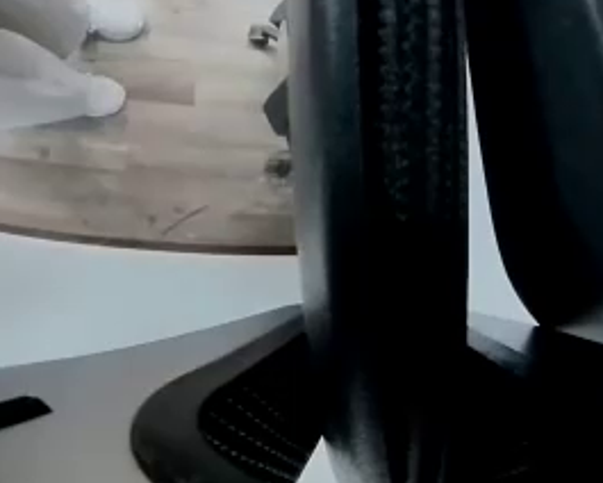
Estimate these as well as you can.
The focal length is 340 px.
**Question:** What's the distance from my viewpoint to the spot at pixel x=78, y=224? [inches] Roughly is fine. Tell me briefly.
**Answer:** I'd estimate 36 inches.

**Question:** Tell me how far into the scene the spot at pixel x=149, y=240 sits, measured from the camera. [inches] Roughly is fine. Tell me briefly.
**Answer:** Its depth is about 38 inches.

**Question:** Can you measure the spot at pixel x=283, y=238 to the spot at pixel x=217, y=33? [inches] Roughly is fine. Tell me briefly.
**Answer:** I get 24 inches.

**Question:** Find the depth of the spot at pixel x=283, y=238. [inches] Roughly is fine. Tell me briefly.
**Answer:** Depth: 41 inches.

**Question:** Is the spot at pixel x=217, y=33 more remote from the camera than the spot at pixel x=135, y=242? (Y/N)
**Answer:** N

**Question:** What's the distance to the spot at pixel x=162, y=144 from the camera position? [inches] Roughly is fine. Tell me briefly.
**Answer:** Its depth is about 35 inches.

